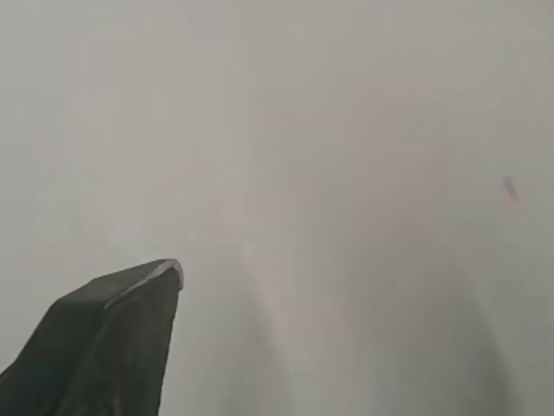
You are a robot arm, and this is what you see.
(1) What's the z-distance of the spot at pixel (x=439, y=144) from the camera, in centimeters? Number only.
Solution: 15.0
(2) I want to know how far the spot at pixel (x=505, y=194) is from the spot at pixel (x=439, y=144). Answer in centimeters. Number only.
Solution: 2.0
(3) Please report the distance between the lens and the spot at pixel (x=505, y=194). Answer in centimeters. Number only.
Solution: 14.3
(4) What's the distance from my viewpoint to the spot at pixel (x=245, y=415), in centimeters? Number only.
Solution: 12.9
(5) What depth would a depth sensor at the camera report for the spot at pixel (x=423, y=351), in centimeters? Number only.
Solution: 13.1
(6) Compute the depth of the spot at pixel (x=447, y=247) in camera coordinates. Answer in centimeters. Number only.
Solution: 14.0
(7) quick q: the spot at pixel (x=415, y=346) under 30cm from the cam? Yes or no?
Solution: Yes
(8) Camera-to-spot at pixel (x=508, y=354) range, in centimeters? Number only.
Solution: 12.9
